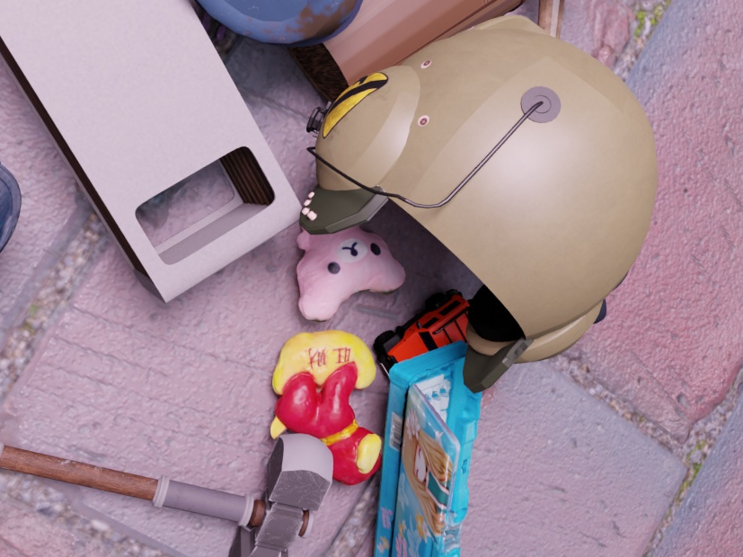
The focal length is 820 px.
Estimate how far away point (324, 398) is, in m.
0.660
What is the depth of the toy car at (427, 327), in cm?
73.0
